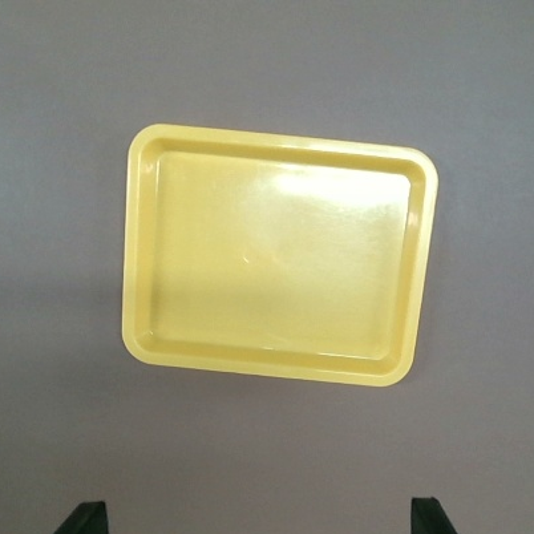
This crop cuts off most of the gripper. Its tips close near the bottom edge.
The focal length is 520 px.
[INFO] the yellow tray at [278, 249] vertical alignment error from the gripper's centerline, hand camera: 9.2 cm up
[INFO] the yellow tray depth along approach from the fingertips: 43.8 cm
